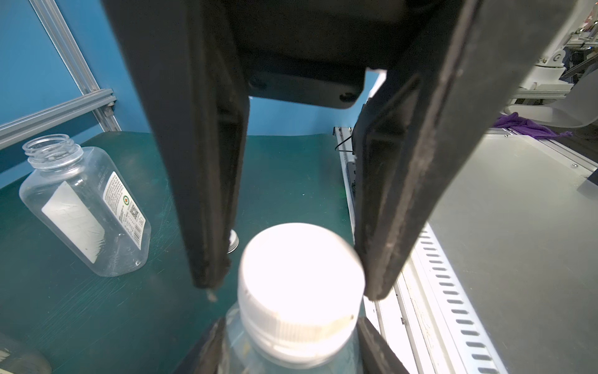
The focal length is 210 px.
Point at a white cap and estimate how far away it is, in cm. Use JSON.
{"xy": [302, 279], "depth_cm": 6.4}
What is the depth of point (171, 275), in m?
0.272
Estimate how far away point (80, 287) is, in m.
0.261
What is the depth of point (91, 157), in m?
0.221
